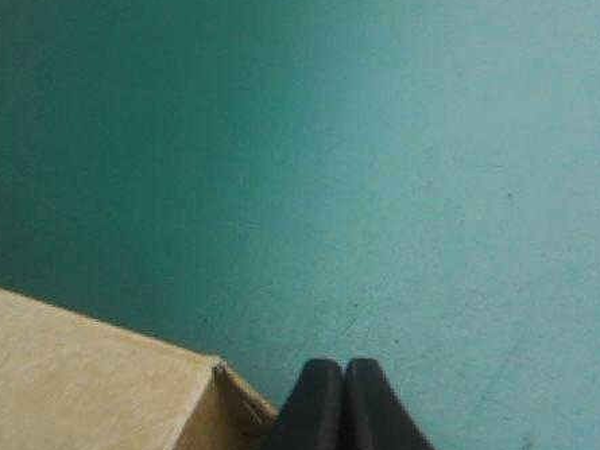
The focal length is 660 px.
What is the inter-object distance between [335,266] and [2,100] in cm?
26.0

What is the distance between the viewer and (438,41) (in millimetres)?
456

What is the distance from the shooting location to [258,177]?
43.3cm

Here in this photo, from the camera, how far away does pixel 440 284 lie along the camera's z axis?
1.291 ft

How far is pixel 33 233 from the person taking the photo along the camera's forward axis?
0.43 meters

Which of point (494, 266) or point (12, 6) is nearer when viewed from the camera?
point (494, 266)

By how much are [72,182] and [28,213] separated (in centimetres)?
3.3

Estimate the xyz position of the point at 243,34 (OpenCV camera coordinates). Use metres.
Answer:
(-0.040, -0.134, 0.474)

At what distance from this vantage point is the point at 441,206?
0.41 meters

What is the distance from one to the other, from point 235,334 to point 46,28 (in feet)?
0.87

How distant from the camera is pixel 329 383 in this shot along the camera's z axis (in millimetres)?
106

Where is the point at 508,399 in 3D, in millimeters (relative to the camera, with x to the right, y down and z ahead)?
(116, 97, 366)

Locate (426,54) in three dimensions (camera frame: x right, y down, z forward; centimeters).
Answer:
(8.7, -11.7, 45.3)

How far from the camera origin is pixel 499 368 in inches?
14.67

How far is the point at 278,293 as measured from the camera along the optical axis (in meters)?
0.40

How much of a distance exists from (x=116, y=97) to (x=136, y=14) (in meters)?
0.07

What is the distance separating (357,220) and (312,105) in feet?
0.29

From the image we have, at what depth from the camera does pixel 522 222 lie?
1.319 ft

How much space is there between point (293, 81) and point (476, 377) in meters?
0.23
